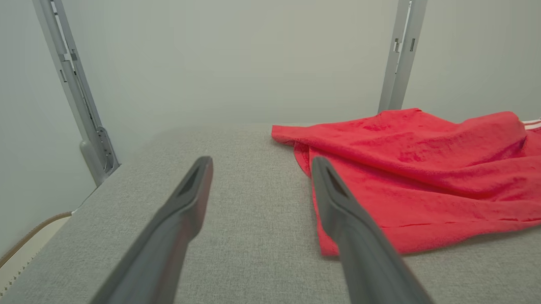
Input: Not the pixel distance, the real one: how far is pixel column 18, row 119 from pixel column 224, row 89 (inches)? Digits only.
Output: 20.9
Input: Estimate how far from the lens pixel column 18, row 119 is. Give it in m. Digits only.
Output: 0.507
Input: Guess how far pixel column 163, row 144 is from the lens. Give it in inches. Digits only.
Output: 18.5
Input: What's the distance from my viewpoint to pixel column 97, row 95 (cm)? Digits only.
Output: 79.2
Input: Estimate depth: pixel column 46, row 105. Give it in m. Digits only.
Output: 0.584
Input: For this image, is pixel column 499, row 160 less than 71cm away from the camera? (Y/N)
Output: Y.
